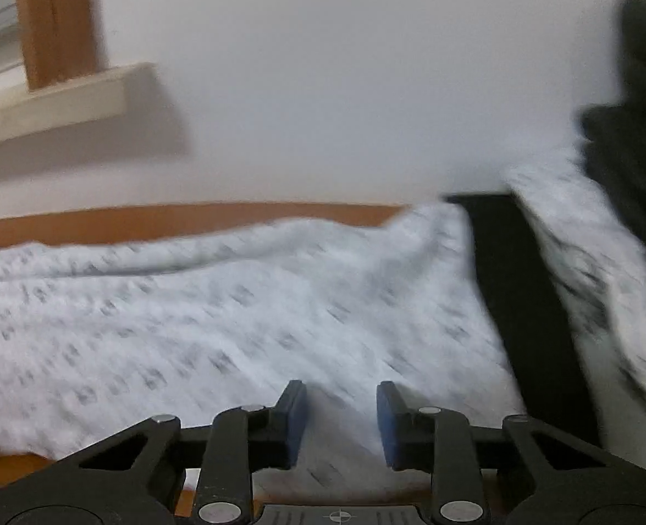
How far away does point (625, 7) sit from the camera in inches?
7.49

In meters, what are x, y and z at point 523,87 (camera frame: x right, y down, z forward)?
(0.147, -0.134, 0.261)

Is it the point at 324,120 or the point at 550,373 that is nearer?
the point at 550,373

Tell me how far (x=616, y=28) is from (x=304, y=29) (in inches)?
9.49

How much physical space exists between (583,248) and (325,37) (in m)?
0.21

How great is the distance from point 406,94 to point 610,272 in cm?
18.3

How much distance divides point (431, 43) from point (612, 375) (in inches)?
9.26

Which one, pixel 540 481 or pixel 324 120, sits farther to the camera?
pixel 324 120

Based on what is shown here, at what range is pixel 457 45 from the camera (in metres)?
0.25

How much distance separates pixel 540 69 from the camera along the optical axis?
25.1 centimetres

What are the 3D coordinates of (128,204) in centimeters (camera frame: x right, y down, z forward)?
(-17.1, -5.3, 33.0)

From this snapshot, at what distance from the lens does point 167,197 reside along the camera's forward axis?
0.33m

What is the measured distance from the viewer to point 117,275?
9.16 inches

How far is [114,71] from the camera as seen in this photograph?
0.25 m

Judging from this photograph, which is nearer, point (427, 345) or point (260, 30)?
point (427, 345)

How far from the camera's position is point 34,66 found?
0.24 m

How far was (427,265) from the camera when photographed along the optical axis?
23.4 cm
